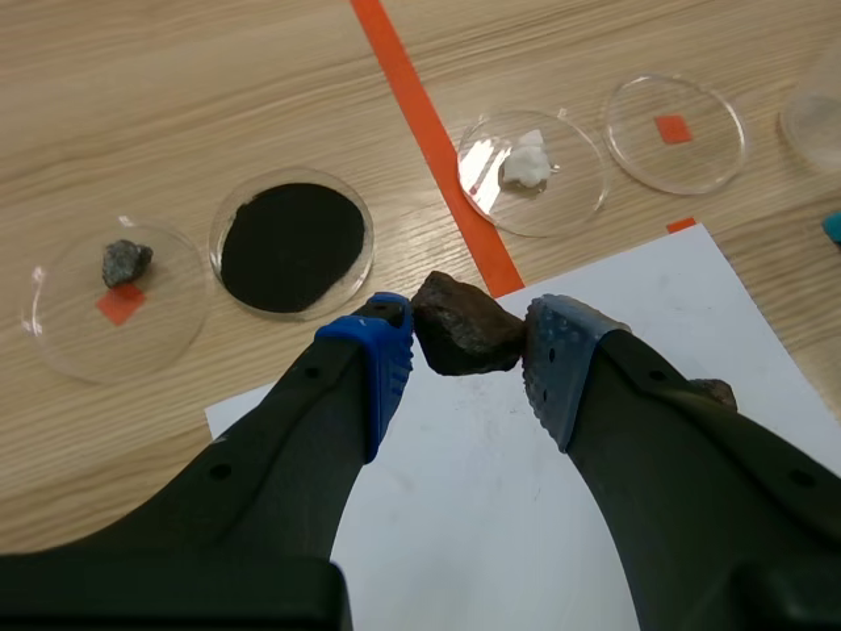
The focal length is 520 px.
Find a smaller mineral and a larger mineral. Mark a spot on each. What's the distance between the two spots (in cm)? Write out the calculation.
Smaller mineral: at (126, 259), depth ~ 26.2 cm
Larger mineral: at (468, 335), depth ~ 14.1 cm
Offset in the image plane ~ 16.8 cm
Depth offset = 26.2 - 14.1 = 12.1 cm
Total distance = sqrt(offset in the image plane**2 + depth offset**2) = sqrt(16.8**2 + 12.1**2) = 20.7 cm
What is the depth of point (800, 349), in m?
0.283
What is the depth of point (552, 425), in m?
0.133
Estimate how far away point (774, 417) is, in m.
0.269
